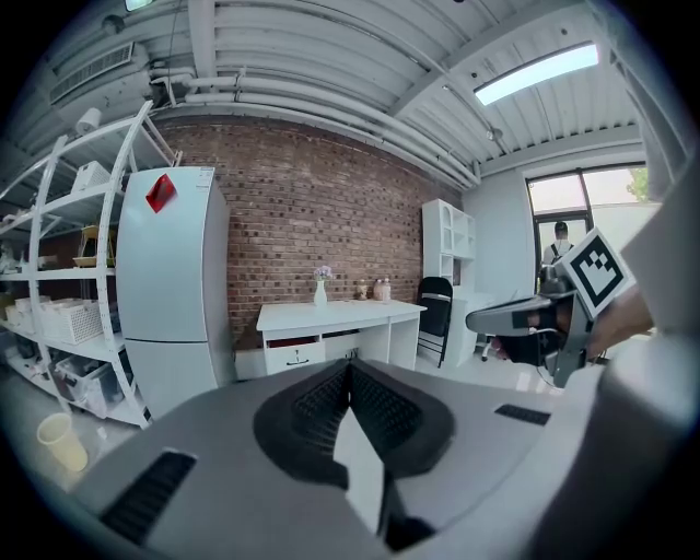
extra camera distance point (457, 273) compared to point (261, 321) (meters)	1.52
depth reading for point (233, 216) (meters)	1.12
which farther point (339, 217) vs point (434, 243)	point (434, 243)
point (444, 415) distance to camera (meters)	0.04
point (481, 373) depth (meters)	1.35
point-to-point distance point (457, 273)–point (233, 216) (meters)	2.97
